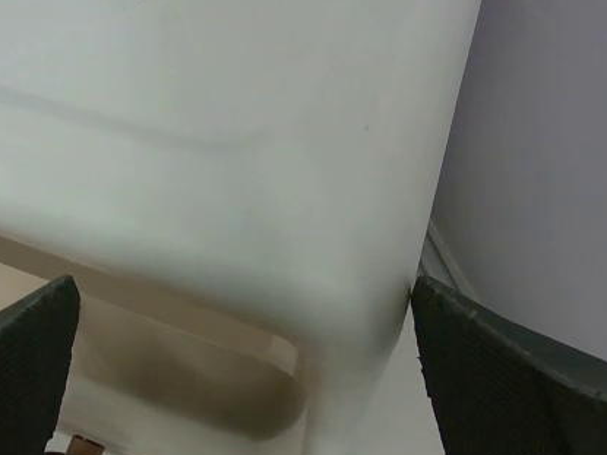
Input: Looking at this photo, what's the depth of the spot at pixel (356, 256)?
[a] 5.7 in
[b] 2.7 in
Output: [a]
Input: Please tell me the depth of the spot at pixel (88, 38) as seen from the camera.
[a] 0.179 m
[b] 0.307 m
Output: [a]
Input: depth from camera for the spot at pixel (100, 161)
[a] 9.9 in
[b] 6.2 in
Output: [b]
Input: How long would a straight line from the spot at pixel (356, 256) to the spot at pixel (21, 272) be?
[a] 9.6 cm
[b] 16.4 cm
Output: [a]
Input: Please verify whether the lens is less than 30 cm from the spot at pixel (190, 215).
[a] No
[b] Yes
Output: [b]
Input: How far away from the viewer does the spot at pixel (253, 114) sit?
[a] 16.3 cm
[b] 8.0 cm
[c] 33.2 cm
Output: [a]
